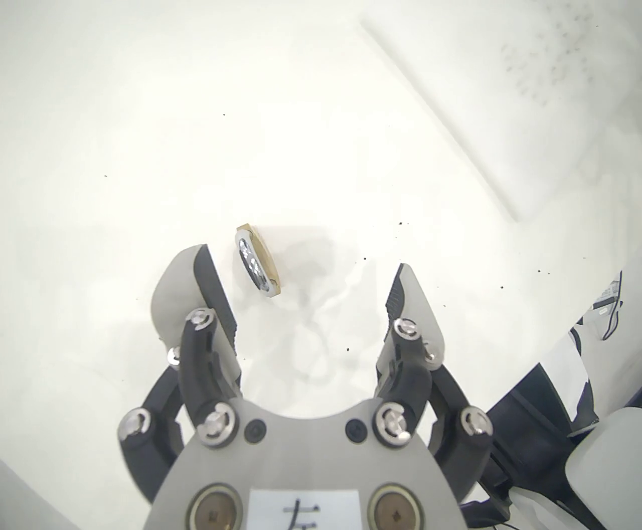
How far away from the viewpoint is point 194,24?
14.9cm

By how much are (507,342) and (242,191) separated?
0.260 meters

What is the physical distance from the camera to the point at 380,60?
6.54 inches

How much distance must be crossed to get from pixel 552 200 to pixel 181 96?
11.97 inches

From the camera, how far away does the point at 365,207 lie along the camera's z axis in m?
0.178

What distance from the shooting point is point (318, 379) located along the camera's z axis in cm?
19.0

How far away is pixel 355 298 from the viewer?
186 millimetres

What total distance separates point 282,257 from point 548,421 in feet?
2.694

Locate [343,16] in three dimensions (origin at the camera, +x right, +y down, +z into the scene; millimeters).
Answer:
(22, -177, 160)

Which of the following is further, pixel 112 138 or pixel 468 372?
pixel 468 372

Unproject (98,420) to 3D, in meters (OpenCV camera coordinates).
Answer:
(-0.166, 0.121, 0.172)

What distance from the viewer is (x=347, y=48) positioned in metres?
0.163

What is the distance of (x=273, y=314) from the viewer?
0.180m

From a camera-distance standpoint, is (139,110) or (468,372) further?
(468,372)

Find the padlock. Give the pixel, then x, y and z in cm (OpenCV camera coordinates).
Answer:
(257,261), at (-2.7, -0.2, 11.9)

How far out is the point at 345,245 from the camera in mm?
180

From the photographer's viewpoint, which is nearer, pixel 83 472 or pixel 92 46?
pixel 92 46

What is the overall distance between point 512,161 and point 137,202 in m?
0.286
